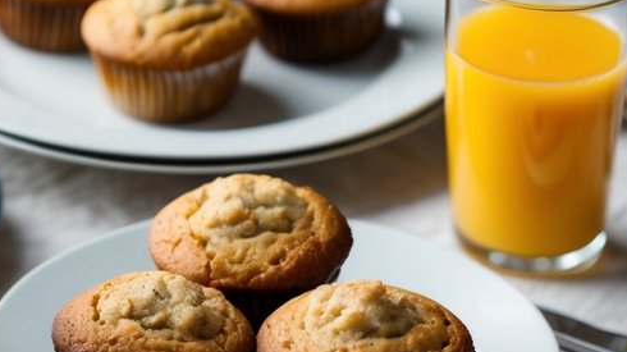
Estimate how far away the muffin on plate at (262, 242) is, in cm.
121.1
